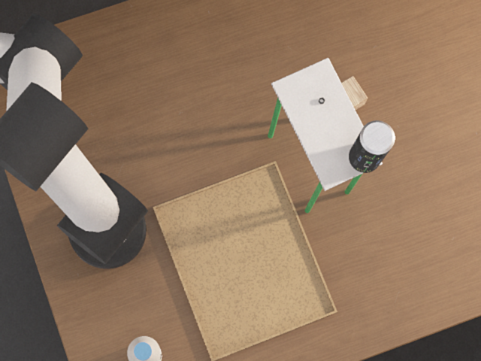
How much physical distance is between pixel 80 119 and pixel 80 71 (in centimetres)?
54.3

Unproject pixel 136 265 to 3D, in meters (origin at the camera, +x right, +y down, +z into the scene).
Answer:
(-0.191, 0.155, 2.062)

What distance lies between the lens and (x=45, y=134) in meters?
1.587

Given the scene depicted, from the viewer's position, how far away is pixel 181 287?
6.747ft

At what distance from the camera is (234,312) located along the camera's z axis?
6.718 ft

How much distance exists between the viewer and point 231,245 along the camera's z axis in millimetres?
2074

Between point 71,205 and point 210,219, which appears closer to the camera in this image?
point 71,205

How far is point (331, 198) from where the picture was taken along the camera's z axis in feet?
6.904

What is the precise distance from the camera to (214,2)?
2.178 m

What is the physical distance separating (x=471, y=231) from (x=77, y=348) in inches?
29.82

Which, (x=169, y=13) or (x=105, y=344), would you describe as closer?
(x=105, y=344)

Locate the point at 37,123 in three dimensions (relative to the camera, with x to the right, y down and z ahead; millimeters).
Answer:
(-285, -80, 1584)

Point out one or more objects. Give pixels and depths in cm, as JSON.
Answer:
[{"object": "can", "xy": [371, 146], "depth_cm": 168.9}]

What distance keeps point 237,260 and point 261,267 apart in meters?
0.046

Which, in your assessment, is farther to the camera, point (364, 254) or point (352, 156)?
point (364, 254)

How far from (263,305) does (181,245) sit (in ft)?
0.611

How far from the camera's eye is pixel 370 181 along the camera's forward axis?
6.937ft

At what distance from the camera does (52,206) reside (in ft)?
6.819
